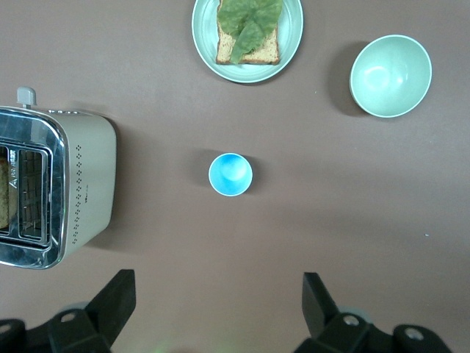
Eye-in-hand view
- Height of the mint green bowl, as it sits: 4.9 cm
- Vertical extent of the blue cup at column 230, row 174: 4.5 cm
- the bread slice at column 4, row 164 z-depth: 41.9 cm
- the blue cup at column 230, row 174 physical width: 8.3 cm
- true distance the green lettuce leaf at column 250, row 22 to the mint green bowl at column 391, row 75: 27.7 cm
